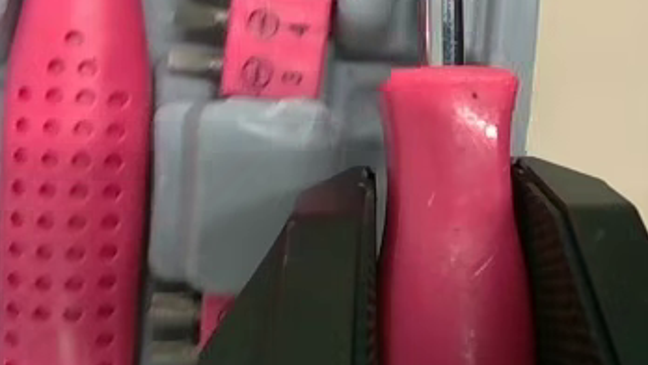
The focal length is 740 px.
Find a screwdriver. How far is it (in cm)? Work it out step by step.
Location: (79, 69)
Endpoints: (5, 119), (150, 124)
Span in pixels = √((150 − 5)² + (124 − 119)²) = 145 px
True span ≈ 2.1 cm
Distance = focal length × true span / span in pixels = 740 × 2.1 / 145 = 10.7 cm
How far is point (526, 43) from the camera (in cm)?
12.1
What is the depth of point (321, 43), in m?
0.12
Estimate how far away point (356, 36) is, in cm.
12.2
